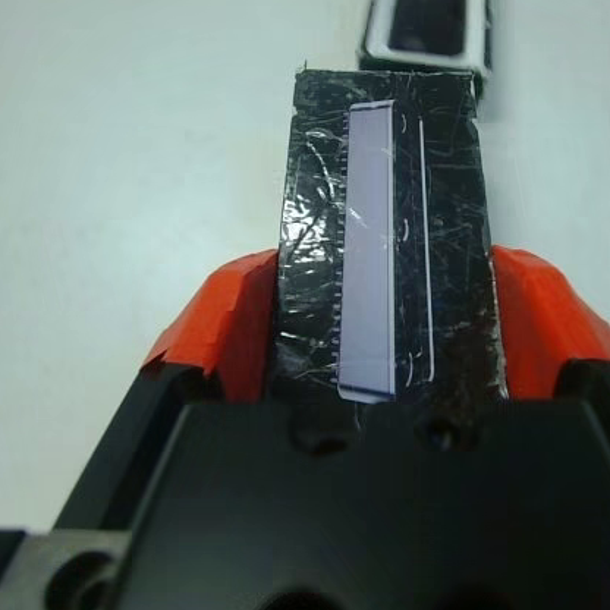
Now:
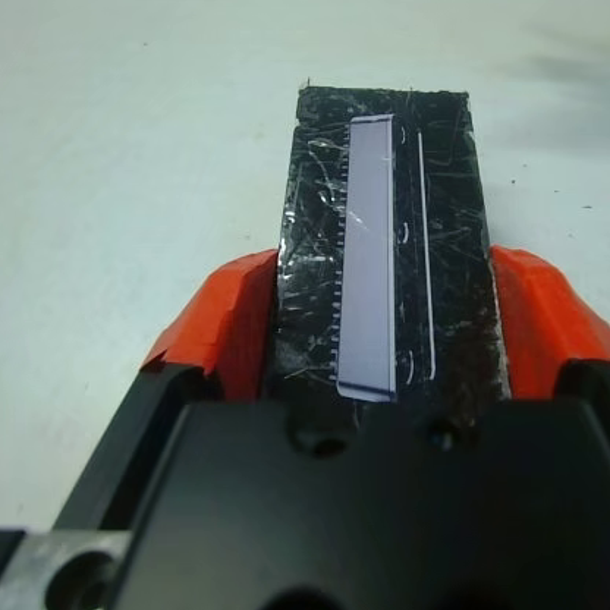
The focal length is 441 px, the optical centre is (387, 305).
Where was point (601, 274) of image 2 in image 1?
[592, 49]
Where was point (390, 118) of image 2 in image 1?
moved
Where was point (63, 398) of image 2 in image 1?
[215, 65]
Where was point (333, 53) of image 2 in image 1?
out of view
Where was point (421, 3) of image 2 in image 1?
out of view
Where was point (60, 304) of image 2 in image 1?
[207, 18]
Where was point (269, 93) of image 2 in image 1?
out of view
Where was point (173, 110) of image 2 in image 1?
out of view
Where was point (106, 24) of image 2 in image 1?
out of view
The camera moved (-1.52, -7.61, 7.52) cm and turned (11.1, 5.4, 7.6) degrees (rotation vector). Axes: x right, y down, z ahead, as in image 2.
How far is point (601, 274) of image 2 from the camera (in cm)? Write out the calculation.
Match in image 1: (592, 49)
Lens distortion: small
With the camera's turn undone = (592, 49) rotated by (-11.1, -5.4, -7.6) degrees = (502, 140)
Parallax in y = 140 - 274 = -134 px
Pixels from centre = 140 - 305 = -165 px
Depth = (focal length * move down - pixels from centre * move ahead) / parallax = (441 * (-7.61) - (-165) * 7.52) / (-134) = (-3356.01 - (-1240.8)) / (-134) = -2115.21 / (-134) = 15.8 cm
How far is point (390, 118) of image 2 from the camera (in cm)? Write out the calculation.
Match in image 1: it moved, so can't triangulate
Depth by eye: about 14.3 cm
